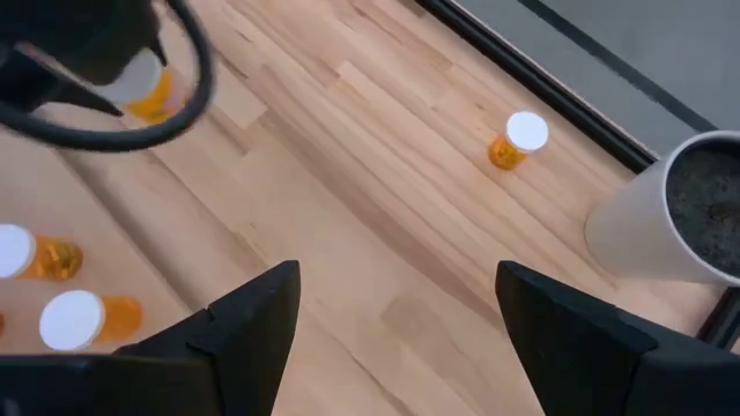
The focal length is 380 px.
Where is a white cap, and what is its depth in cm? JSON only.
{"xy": [73, 316], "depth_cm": 29.2}
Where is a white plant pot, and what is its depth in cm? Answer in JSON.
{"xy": [638, 247], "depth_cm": 34.2}
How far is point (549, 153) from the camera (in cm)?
46.1
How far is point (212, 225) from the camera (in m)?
0.423
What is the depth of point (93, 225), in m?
0.375
